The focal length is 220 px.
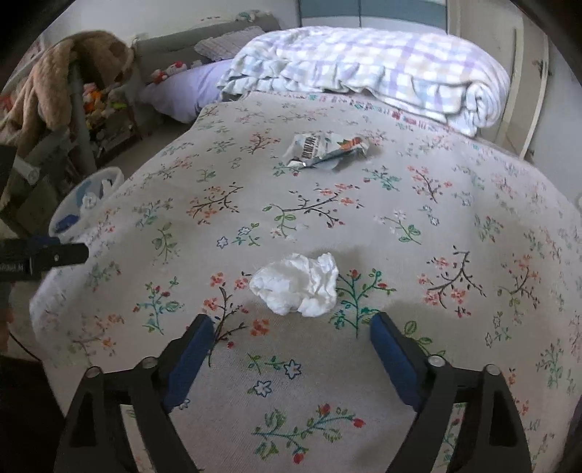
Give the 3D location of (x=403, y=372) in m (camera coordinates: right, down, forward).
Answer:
(0.042, 0.045, 0.070)

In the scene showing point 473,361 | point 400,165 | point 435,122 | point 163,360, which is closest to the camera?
point 163,360

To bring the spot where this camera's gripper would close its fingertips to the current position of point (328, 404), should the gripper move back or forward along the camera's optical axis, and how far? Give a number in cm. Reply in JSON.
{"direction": "back", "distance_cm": 3.8}

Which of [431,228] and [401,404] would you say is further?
[431,228]

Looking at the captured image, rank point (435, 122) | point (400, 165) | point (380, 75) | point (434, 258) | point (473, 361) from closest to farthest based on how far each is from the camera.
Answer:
point (473, 361), point (434, 258), point (400, 165), point (380, 75), point (435, 122)

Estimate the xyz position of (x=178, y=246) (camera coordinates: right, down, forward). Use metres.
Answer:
(-0.090, -0.007, 0.159)

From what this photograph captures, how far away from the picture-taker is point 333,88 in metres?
0.316

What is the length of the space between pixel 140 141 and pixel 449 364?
189.8cm

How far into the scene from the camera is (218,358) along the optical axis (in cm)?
10.9

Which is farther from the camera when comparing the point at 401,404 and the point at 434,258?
the point at 434,258

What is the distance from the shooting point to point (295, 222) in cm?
16.5

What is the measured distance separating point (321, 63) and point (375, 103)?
0.131 m

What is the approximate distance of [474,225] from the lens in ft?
0.493

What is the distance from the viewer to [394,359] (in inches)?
3.11

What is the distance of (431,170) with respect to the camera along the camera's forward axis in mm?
201

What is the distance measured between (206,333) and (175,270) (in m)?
0.071

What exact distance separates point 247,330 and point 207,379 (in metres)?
0.037

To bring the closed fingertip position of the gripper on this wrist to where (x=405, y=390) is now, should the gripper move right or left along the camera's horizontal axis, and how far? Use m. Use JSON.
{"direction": "right", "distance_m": 0.041}

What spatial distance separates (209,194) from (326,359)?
0.561 feet

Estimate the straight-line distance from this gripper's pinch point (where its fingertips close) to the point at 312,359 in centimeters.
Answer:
3.0

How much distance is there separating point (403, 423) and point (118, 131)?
1.952 meters

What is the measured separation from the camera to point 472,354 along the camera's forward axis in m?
0.093

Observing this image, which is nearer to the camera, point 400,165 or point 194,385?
point 194,385

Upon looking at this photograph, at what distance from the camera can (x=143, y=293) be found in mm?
135

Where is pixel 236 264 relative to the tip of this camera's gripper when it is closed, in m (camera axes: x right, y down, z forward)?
(-0.038, -0.031, 0.017)

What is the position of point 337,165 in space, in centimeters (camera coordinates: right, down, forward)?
(4.5, -9.1, 20.9)

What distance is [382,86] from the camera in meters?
0.263
